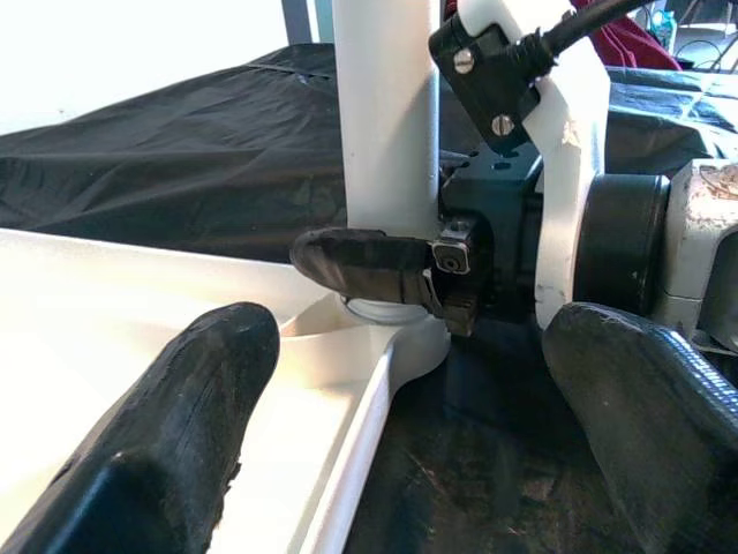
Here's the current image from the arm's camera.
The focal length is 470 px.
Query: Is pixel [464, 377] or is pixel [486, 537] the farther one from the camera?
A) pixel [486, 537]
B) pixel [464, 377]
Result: B) pixel [464, 377]
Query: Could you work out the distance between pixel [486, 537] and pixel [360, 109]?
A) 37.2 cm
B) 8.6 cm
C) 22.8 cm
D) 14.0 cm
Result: D) 14.0 cm
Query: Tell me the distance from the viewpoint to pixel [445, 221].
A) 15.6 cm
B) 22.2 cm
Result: A) 15.6 cm
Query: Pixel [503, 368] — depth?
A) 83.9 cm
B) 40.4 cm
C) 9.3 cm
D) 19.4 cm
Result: D) 19.4 cm
